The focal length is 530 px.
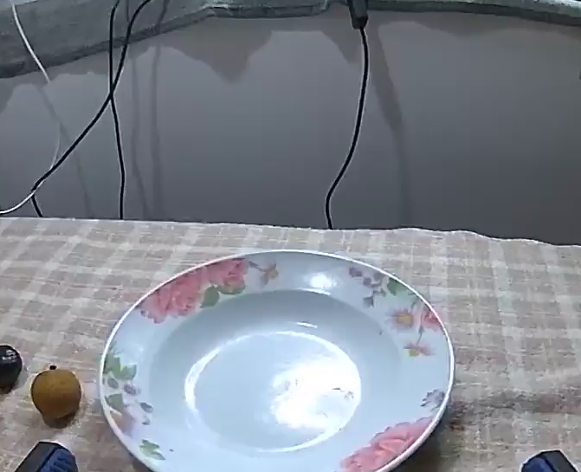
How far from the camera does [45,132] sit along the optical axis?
1.990ft

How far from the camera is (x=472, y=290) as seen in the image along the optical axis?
353 millimetres

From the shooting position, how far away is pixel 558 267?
0.38 m

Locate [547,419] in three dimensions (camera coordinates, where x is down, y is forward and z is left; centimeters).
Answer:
(9.4, 24.8, -13.8)

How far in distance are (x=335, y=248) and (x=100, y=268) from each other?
0.18 meters

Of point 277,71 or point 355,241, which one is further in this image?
point 277,71

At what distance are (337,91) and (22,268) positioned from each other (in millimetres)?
342

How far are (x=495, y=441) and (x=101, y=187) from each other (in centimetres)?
54.4

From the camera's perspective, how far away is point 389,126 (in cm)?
53.9

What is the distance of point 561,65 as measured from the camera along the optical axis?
1.532 feet

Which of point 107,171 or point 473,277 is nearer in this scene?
point 473,277

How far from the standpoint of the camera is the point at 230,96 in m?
0.55

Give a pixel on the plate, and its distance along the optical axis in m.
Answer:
(151, 445), 0.214 m

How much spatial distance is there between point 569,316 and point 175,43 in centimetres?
45.1

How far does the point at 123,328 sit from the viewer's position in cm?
27.8

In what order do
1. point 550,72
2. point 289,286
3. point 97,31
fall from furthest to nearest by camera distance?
1. point 97,31
2. point 550,72
3. point 289,286

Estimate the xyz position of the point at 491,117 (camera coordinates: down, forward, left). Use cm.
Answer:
(-12.6, 51.2, -20.4)

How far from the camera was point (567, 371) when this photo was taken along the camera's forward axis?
0.28m
